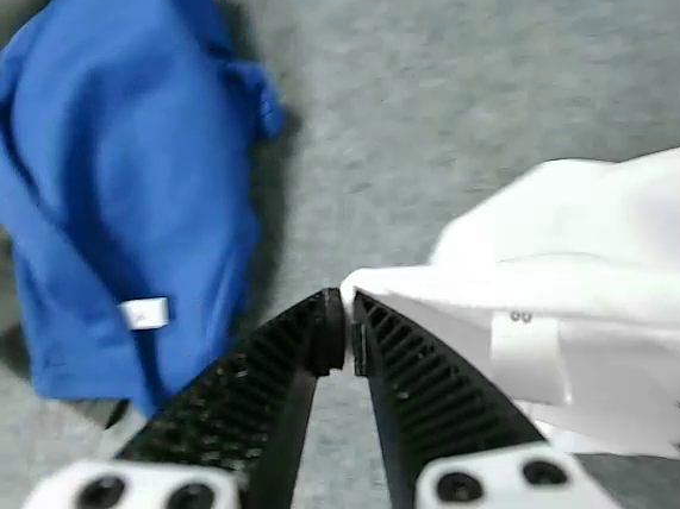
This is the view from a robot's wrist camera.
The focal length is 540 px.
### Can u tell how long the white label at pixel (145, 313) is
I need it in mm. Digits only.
20

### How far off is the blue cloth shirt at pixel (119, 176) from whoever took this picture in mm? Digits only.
247

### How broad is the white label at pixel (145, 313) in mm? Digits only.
14

